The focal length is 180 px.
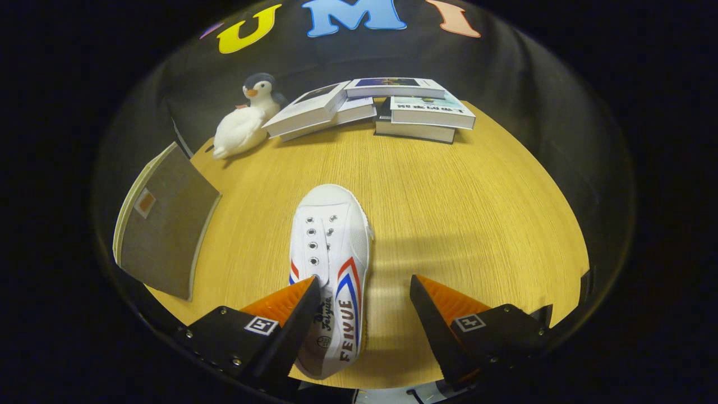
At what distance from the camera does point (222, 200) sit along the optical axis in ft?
1.000

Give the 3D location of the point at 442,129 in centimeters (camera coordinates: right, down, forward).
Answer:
(15.8, -18.4, 31.4)

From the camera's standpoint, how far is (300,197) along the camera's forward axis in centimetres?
27.9

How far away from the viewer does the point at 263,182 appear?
315mm

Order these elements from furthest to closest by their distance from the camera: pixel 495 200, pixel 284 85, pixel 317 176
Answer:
pixel 284 85
pixel 317 176
pixel 495 200

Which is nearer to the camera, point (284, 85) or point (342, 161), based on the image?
point (342, 161)

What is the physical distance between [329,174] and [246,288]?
0.245m

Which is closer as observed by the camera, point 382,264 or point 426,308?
point 426,308

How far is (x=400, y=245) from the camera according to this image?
213 millimetres

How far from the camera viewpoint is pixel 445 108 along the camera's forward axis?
28.9 centimetres

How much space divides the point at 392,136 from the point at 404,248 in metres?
0.277

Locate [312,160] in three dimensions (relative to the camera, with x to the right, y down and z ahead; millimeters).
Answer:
(-99, -107, 335)

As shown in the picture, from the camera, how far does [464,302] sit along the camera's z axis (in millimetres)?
92

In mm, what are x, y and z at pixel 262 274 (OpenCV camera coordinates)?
(-135, 99, 205)

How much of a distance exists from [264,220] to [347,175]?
157 millimetres

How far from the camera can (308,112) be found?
299mm

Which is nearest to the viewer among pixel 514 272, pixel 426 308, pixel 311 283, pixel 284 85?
pixel 426 308

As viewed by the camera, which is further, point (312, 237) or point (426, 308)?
point (312, 237)

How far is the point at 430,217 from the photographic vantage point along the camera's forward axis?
0.232m

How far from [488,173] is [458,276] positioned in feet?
0.730

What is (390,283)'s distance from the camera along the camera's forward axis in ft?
0.613

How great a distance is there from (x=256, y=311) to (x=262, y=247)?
167mm

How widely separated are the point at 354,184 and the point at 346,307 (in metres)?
0.203
